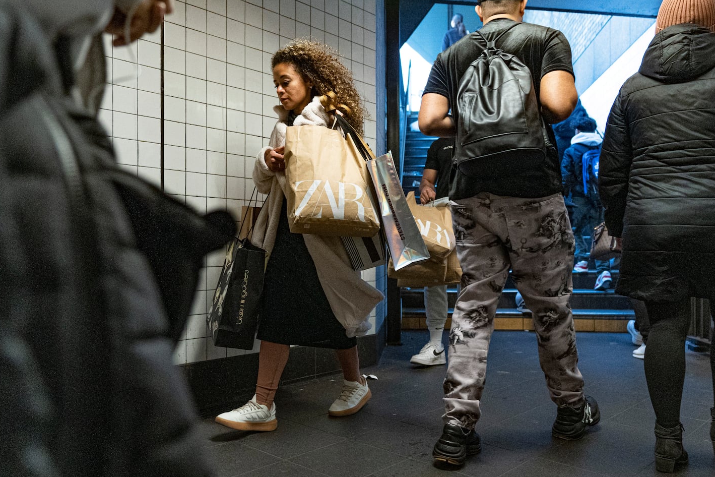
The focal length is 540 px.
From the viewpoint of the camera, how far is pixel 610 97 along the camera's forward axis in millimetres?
6342

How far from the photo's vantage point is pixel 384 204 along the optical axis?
1492mm

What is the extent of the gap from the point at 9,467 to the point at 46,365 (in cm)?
5

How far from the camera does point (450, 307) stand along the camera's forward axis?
16.8 ft

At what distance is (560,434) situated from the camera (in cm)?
175

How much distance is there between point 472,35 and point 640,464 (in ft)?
4.41

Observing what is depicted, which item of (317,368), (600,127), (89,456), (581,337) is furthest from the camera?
(600,127)

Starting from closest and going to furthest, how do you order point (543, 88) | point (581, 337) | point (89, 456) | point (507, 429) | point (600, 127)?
point (89, 456)
point (543, 88)
point (507, 429)
point (581, 337)
point (600, 127)

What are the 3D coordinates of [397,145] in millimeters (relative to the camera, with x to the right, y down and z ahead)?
(262, -604, 3508)

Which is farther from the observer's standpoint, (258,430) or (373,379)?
(373,379)

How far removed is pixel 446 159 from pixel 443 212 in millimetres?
772

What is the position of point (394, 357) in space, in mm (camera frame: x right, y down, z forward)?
(219, 710, 3214)

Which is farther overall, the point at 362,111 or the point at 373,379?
the point at 373,379

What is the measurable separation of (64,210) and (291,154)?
128 cm

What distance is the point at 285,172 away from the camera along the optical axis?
5.16 feet

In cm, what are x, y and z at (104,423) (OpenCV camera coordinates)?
(-12, 9, 26)

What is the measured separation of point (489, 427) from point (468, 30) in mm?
5939

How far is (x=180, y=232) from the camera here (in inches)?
11.3

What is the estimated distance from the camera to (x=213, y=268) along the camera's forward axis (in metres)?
0.34

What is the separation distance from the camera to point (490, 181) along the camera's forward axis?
159 centimetres

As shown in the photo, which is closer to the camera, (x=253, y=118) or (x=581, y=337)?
(x=253, y=118)

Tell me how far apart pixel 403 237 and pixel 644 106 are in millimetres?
806

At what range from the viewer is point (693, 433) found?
71.8 inches
